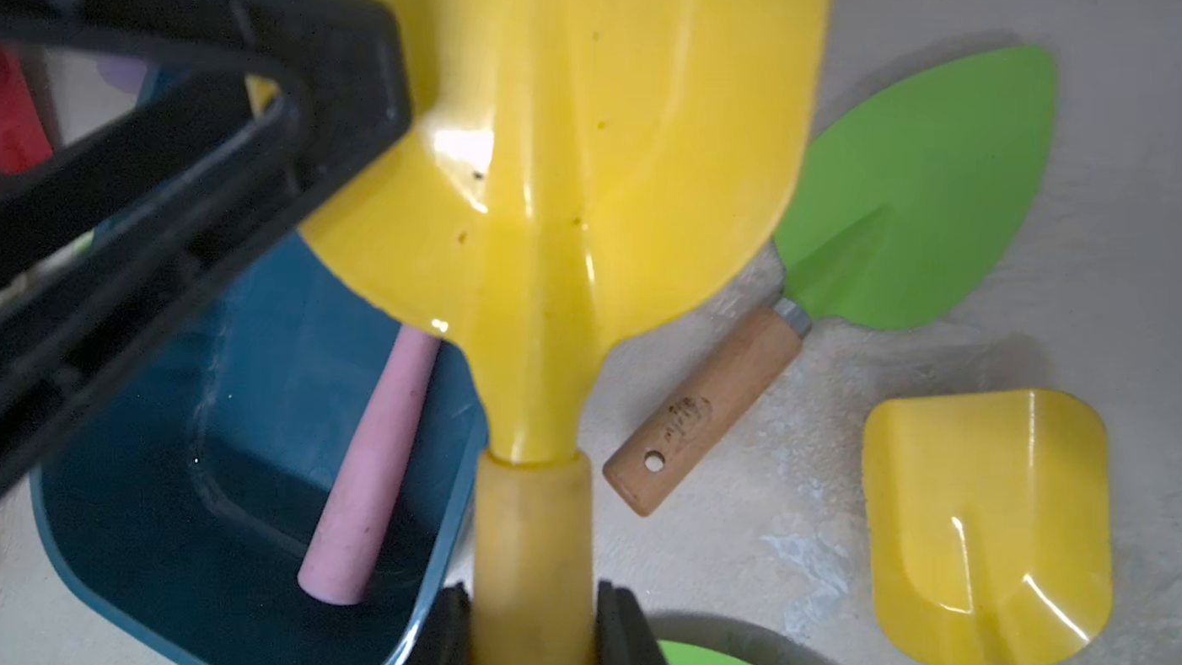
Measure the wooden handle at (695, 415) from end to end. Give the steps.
True span ≈ 8.1 cm
Edge pixels: (621, 495), (785, 321)
Apparent span = sqrt((785 - 621)^2 + (495 - 321)^2) = 239 px
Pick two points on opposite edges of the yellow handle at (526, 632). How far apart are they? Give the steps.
True span ≈ 1.7 cm
Edge pixels: (471, 632), (594, 632)
Apparent span = 594 - 471 = 123 px
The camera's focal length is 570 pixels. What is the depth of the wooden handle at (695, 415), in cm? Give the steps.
Depth = focal length * true span / apparent span = 570 * 8.1 / 239 = 19.3 cm
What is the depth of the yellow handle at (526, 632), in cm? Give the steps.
Depth = focal length * true span / apparent span = 570 * 1.7 / 123 = 7.9 cm
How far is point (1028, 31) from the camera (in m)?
0.212
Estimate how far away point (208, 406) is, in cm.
26.7
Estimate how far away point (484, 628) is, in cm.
8.1
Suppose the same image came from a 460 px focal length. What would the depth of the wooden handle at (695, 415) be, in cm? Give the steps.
Depth = focal length * true span / apparent span = 460 * 8.1 / 239 = 15.6 cm
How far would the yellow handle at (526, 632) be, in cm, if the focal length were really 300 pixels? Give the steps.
Depth = focal length * true span / apparent span = 300 * 1.7 / 123 = 4.1 cm
